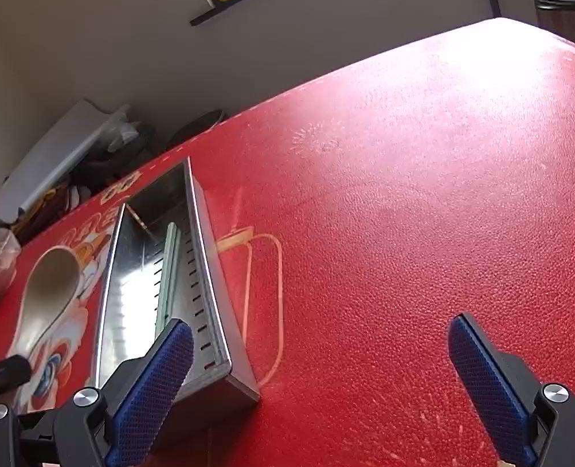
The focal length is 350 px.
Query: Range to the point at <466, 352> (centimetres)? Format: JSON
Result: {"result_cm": 9.2}
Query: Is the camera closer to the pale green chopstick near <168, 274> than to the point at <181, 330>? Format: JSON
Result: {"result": false}
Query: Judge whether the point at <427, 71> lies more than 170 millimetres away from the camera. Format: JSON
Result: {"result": true}
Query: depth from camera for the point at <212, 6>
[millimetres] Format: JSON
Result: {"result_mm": 1021}
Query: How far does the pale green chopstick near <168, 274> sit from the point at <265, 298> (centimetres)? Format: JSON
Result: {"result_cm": 11.0}
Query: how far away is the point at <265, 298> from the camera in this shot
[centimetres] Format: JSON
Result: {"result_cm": 22.0}
